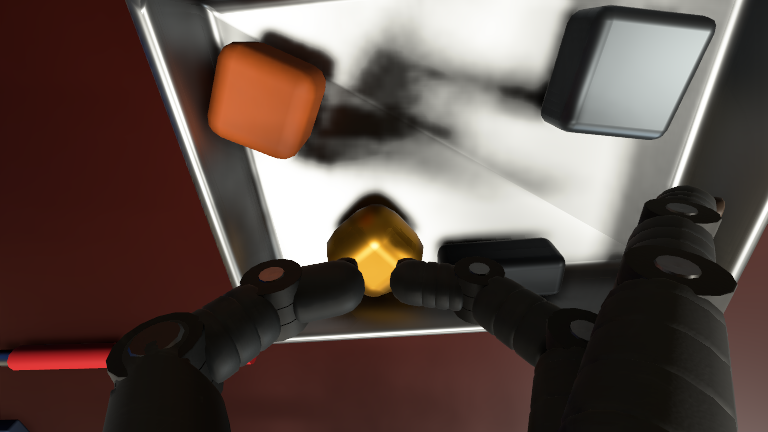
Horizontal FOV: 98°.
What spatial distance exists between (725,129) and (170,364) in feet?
0.81

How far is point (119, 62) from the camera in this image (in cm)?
16.9

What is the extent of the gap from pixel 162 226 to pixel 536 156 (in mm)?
230

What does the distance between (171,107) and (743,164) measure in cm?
25.3

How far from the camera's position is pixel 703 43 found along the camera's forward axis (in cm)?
13.2

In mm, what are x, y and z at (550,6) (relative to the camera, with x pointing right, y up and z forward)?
(76, 95, 152)

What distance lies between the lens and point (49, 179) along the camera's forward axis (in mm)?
199

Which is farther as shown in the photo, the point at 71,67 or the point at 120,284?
the point at 120,284

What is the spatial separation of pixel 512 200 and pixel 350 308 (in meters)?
0.13

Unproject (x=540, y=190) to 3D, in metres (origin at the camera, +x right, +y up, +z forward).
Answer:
(0.091, 0.015, 0.194)

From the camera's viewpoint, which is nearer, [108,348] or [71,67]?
[71,67]

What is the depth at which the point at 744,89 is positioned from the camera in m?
0.15

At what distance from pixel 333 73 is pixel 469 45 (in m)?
0.07

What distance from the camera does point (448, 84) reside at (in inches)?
6.60

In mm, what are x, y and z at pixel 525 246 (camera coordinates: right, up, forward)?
(83, -18, 197)

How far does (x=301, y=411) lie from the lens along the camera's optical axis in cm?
30.2

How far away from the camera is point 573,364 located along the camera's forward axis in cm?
7.4

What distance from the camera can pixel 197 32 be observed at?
14.6 cm

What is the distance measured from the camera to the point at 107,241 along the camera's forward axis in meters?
0.22

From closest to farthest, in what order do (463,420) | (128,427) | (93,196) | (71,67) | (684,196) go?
(128,427) < (684,196) < (71,67) < (93,196) < (463,420)

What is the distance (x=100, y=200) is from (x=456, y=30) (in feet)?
0.74

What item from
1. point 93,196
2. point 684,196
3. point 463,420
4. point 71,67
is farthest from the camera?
point 463,420

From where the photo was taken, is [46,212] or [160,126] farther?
[46,212]
